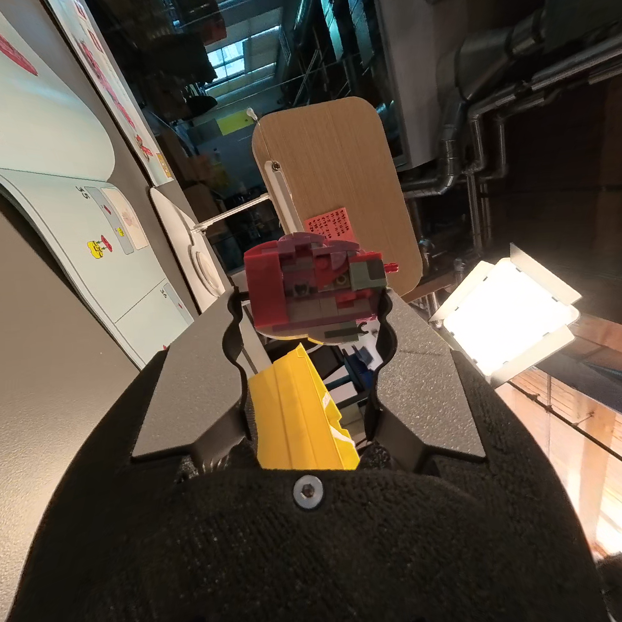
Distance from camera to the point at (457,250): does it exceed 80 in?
yes
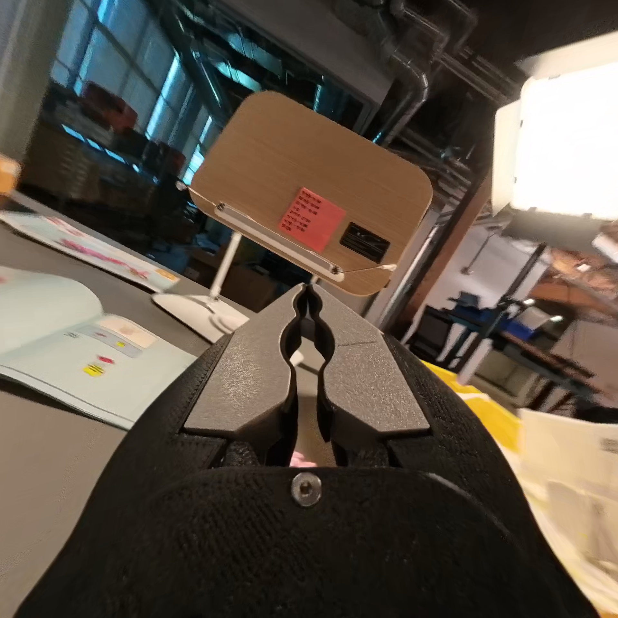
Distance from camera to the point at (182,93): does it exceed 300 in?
no
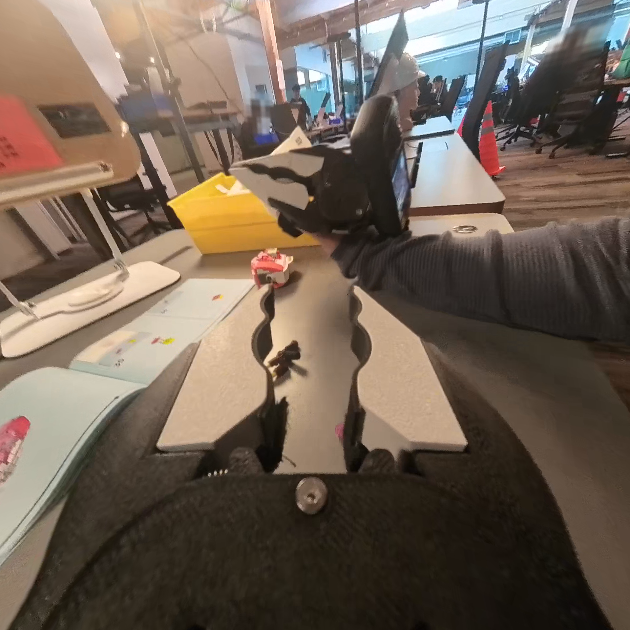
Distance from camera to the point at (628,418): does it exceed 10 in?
no
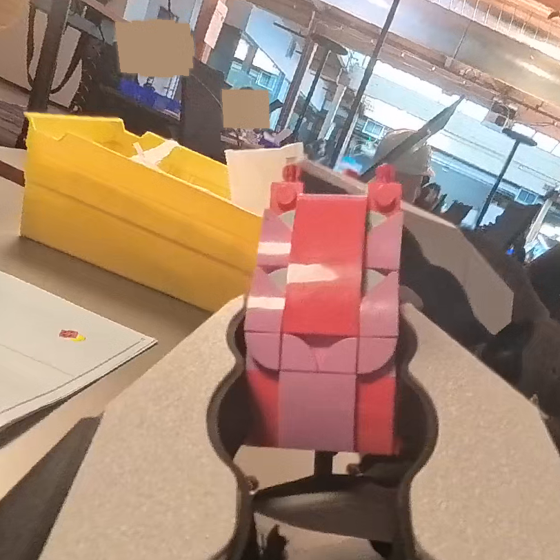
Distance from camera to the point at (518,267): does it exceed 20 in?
no
